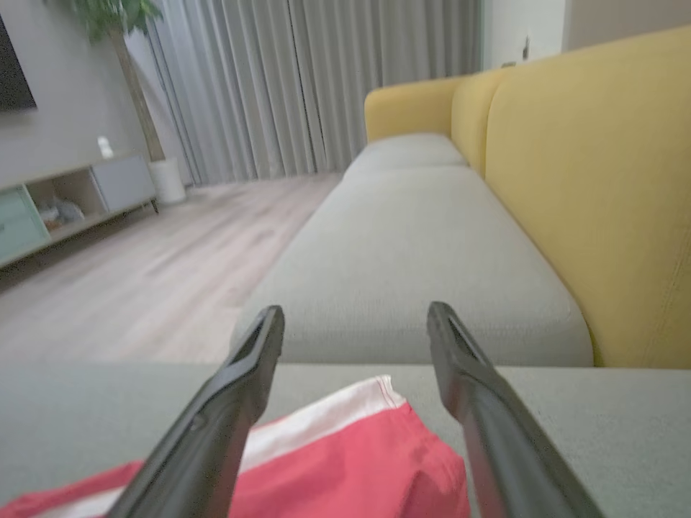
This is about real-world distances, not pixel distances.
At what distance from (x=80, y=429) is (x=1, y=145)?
8.688 ft

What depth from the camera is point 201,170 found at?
12.549 feet

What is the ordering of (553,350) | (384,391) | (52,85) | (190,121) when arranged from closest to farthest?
(384,391) → (553,350) → (52,85) → (190,121)

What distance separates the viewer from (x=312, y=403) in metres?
0.311

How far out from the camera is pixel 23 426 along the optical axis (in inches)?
14.13

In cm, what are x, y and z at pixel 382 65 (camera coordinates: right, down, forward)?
(32.5, -168.0, 322.3)

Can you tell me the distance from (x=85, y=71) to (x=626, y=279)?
352.9 centimetres

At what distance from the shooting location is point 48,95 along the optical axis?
7.967 feet

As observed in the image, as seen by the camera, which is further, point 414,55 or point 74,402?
point 414,55

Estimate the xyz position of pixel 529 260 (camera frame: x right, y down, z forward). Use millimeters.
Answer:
(320, 4, 613)

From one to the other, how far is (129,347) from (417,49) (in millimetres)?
3157

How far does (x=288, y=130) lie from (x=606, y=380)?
3589 mm

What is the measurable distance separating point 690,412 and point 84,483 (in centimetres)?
49.2

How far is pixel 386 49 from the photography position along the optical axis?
10.407 ft

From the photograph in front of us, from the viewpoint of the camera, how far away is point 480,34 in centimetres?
303.3

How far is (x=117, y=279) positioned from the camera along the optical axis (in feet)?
5.739

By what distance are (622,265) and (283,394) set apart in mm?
452

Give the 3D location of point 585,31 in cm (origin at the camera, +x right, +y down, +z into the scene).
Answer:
(82.8, -78.7, 124.3)

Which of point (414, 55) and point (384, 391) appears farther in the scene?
point (414, 55)

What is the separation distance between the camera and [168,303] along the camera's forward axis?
1.432 metres

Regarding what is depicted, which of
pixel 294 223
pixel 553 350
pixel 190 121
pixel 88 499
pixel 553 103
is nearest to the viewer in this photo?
pixel 88 499

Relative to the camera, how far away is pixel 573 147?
0.604 meters

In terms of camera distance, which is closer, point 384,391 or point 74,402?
point 384,391
